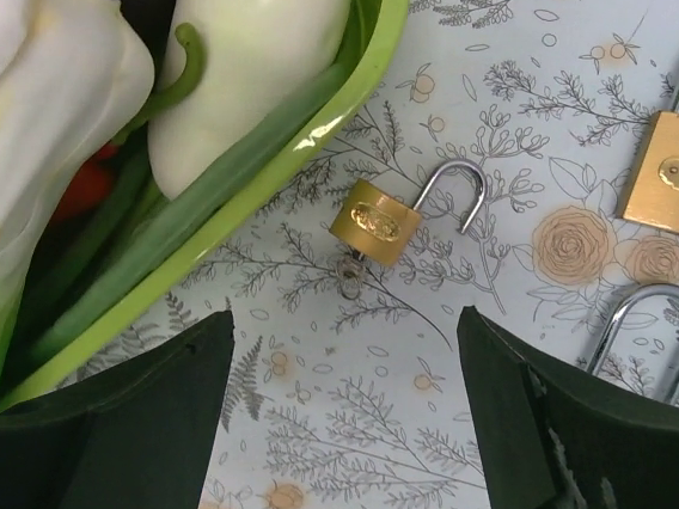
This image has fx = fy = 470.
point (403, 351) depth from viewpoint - 9.7 inches
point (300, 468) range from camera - 10.4 inches
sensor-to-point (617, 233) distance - 8.8 inches
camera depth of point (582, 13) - 8.5 inches
